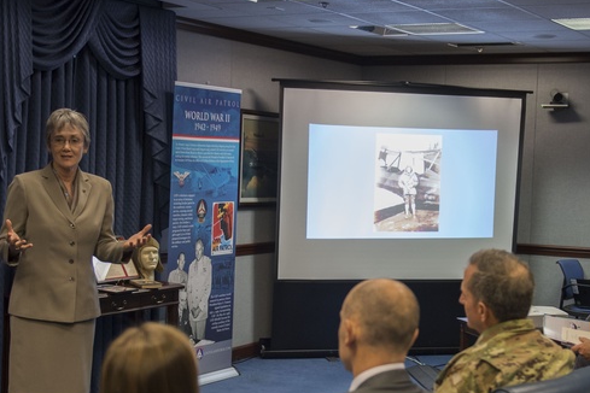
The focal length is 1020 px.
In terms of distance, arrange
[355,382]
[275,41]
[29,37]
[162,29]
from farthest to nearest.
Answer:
[275,41] → [162,29] → [29,37] → [355,382]

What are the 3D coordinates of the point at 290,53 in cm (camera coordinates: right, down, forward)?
(-4, -123, 896)

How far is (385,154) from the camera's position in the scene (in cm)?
854

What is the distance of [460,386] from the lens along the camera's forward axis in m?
2.98

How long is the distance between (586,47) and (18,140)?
16.3ft

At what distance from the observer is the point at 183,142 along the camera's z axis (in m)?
7.13

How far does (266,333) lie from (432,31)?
283cm

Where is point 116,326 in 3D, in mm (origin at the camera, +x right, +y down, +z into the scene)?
(-1171, 854, 6746)

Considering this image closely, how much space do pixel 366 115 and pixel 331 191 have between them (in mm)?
694

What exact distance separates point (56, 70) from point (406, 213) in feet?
11.2

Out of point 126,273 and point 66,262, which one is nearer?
point 66,262

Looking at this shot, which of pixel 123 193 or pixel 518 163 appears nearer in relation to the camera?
pixel 123 193

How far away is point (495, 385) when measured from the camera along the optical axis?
2.97 metres

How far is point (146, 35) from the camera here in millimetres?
6958

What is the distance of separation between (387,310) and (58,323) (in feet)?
7.97

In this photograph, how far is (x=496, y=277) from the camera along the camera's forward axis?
3101mm

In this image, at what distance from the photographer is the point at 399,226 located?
8610 mm

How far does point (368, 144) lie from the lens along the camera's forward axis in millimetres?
8479

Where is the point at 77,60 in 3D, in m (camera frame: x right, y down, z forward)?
(-1.37, -0.85, 6.62)

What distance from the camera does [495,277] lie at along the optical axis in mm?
3101

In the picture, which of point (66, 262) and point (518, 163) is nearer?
point (66, 262)

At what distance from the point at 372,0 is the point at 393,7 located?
34cm

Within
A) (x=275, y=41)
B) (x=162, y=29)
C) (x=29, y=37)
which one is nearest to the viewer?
(x=29, y=37)
